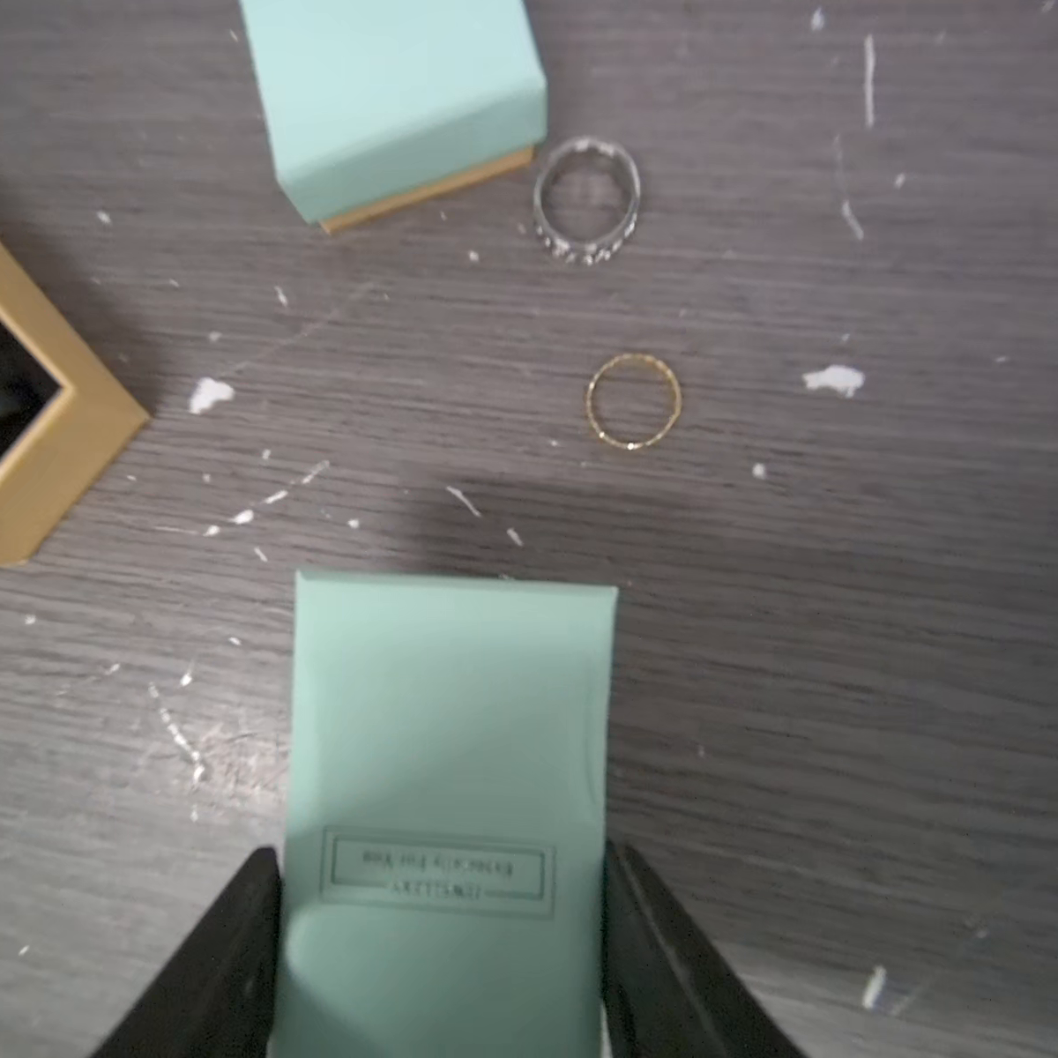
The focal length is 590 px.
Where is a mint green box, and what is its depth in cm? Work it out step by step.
Position in the image: (404, 90)
Edges: (266, 119), (539, 63)
Span in the image = sqrt((539 - 266)**2 + (119 - 63)**2) = 279 px
Physical span ~ 5.0 cm
Depth = focal length * physical span / span in the image = 590 * 5.0 / 279 = 10.6 cm
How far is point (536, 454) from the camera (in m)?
0.13
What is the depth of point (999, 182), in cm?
11.4
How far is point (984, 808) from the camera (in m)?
0.12
